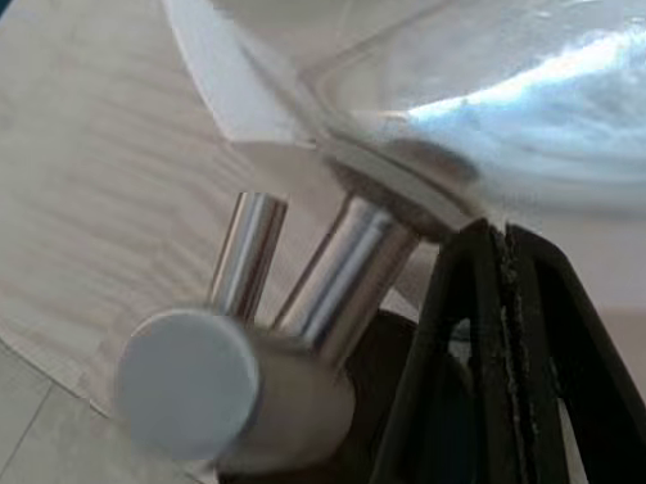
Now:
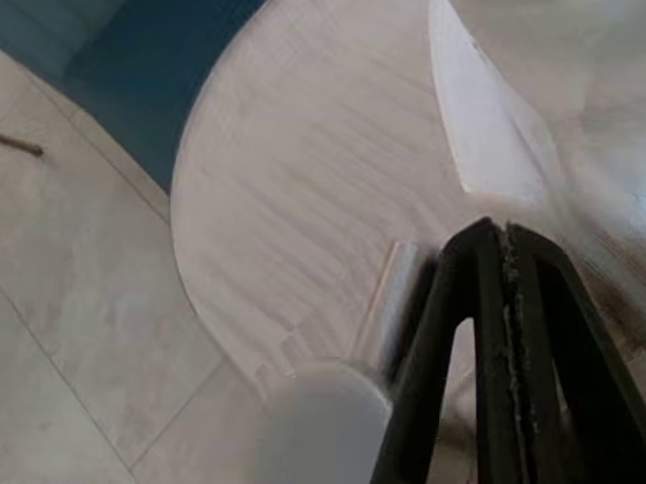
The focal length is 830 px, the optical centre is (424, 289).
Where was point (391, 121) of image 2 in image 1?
[160, 109]
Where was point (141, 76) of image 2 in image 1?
out of view
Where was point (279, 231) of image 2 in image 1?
[70, 239]
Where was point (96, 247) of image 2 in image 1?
out of view
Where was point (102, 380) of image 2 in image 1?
out of view
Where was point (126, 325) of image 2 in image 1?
out of view
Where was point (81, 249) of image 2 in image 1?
out of view
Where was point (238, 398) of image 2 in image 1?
[69, 430]
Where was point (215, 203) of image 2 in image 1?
out of view
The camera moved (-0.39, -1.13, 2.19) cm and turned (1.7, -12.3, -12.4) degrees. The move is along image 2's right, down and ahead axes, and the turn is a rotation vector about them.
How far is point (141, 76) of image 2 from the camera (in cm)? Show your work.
Match in image 1: out of view, so can't triangulate
Estimated depth ≈ 102.5 cm
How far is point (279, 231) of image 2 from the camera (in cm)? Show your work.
Match in image 1: (70, 239)
Lens distortion: small
With the camera's turn undone = (70, 239) rotated by (-1.7, 12.3, 12.4) degrees = (280, 214)
Parallax in y = 214 − 231 = -17 px
Pixels from centre = 214 − 289 = -75 px
Depth = (focal length × move down − pixels from centre × move ahead) / parallax = (830 × (-1.13) − (-75) × 2.19) / (-17) = (-937.9 − (-164.25)) / (-17) = -773.65 / (-17) = 45.5 cm
